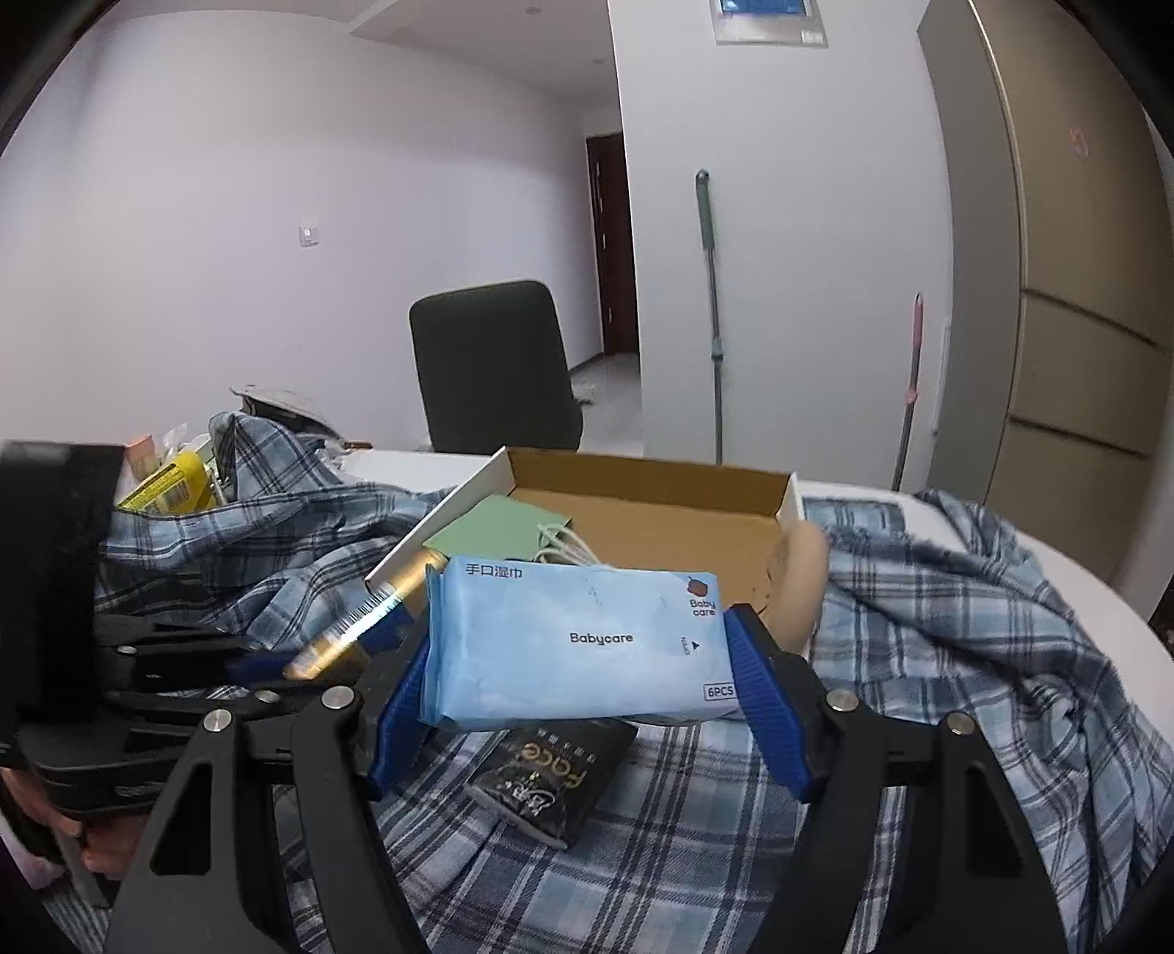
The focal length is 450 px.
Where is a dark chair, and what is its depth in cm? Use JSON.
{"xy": [492, 368], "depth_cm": 103.7}
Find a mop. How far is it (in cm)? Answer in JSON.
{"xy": [706, 220], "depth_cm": 107.4}
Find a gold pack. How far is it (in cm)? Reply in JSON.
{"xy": [353, 624], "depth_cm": 15.7}
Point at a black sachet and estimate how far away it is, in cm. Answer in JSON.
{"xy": [551, 771], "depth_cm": 15.8}
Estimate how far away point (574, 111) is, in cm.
301.7
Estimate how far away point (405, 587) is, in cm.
17.0
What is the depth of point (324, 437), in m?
0.544
